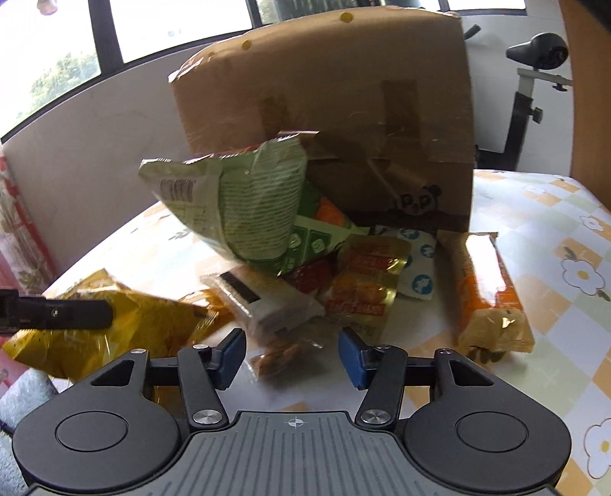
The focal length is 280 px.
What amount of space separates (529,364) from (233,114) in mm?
349

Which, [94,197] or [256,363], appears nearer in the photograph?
[256,363]

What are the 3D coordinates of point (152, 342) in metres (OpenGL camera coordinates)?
(-0.092, -0.050, -0.166)

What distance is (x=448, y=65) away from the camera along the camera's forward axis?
0.165 metres

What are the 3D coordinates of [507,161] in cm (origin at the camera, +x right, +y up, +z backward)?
(79.4, 38.7, -78.2)

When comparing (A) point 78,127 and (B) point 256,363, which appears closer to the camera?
(B) point 256,363

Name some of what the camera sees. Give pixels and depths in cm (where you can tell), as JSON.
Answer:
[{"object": "exercise bike", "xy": [535, 76]}, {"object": "orange bar", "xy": [493, 290], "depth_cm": 17.3}, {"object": "green bag", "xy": [237, 214], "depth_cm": 19.5}, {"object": "taped cardboard box", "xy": [344, 95], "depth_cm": 21.6}, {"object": "white wrapper", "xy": [275, 305], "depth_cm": 21.6}, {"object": "gold-red packet", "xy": [363, 282], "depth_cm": 22.7}]

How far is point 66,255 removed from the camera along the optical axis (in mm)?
1054

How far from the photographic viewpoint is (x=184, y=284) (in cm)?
29.9

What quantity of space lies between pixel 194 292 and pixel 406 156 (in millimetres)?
245

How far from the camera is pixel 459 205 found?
0.242 meters

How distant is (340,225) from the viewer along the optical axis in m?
0.266

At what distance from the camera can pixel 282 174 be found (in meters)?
0.170

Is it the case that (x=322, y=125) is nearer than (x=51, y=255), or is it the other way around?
(x=322, y=125)

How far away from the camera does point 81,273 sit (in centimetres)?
38.8

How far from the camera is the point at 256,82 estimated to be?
23.2 centimetres

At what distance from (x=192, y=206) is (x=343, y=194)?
14.9 centimetres

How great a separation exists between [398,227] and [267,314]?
0.167 m
